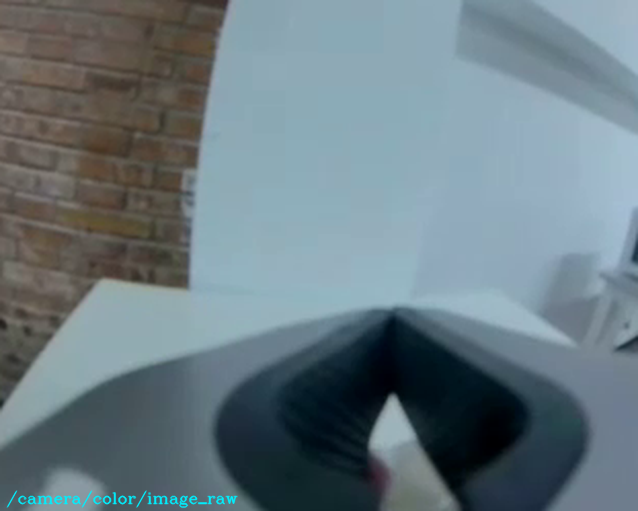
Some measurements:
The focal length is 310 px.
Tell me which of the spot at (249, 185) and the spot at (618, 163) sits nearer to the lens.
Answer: The spot at (249, 185) is in front.
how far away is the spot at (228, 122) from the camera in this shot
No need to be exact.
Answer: About 17 inches from the camera.
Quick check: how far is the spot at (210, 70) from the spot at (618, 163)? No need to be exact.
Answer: 61 inches
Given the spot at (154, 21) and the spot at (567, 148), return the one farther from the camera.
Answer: The spot at (567, 148) is more distant.
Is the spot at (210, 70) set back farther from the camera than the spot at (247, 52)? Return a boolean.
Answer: true
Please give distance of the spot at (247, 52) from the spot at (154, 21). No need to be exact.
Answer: It's about 12 inches.
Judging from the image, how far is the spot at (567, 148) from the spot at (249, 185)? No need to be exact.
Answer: Around 41 inches, point to point.
